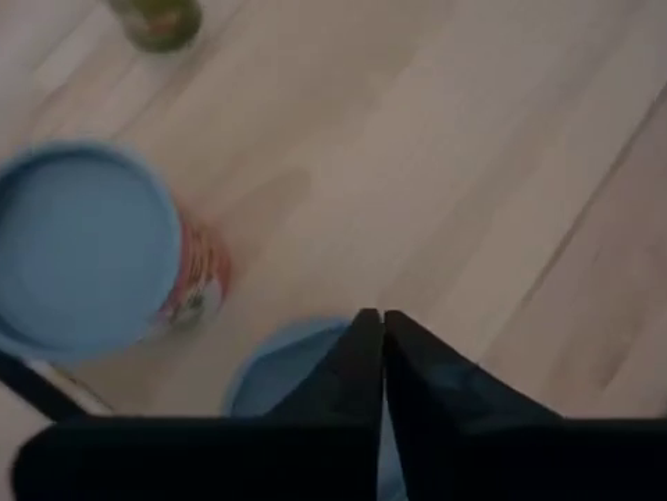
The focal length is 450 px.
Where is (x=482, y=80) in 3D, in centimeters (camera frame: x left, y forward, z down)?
(-8.1, 24.0, -9.2)

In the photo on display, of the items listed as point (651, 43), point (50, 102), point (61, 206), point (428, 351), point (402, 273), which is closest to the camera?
point (428, 351)

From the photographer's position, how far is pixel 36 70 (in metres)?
0.377

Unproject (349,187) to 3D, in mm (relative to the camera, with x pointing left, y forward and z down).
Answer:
(-8, 229, -32)

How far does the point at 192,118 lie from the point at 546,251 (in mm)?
193

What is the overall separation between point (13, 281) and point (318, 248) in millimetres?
126

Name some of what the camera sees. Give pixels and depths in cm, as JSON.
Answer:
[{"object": "red-labelled can", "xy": [200, 272], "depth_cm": 16.5}]

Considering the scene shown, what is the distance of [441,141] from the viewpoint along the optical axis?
0.767 feet

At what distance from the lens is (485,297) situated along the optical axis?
0.223 metres

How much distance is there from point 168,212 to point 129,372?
113mm

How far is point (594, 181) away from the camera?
0.769 ft

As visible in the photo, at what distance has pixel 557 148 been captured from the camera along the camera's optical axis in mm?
236

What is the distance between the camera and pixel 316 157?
230 millimetres

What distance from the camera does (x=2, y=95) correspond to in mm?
373

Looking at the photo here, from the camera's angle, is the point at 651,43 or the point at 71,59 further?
the point at 71,59

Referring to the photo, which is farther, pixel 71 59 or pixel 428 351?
pixel 71 59

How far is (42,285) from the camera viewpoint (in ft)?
0.448

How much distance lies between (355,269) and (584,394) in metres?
0.268
